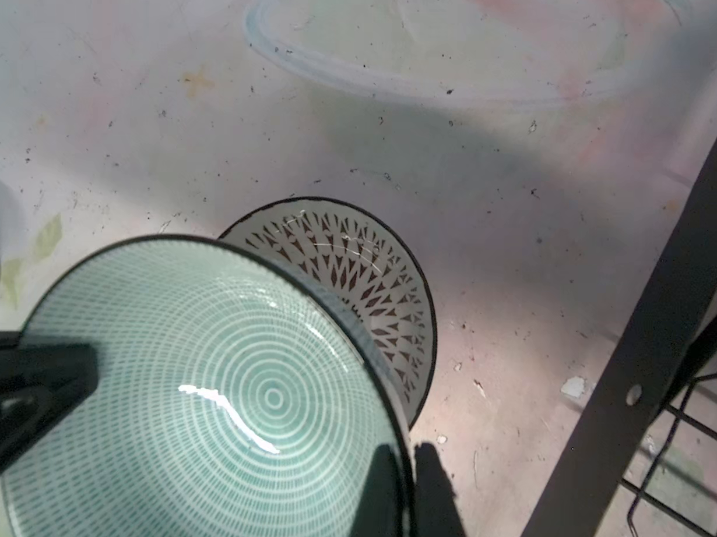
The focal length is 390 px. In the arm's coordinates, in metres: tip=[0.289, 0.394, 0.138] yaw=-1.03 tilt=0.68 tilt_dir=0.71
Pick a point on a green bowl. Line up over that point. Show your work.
Green bowl: at (195, 405)
Going straight down, the gripper lands at: (419, 406)
Offset right in the image ≈ -0.074 m
Offset up in the image ≈ 0.005 m
Image right, in the arm's axes = (cos(yaw), sin(yaw)) = (cos(-1.03), sin(-1.03)) = (0.515, -0.857)
Image up, in the arm's axes = (-sin(yaw), cos(yaw)) = (0.857, 0.515)
Move = offset right * image right + offset up * image up = -0.074 * (0.515, -0.857) + 0.005 * (0.857, 0.515) = (-0.034, 0.066) m
Goal = tip + move = (0.289, 0.394) + (-0.034, 0.066) = (0.255, 0.460) m
Distance to move = sqrt((-0.034)^2 + 0.066^2) = 0.074 m
Lined up before the move (within 0.02 m)? 0.074 >= 0.02, so no
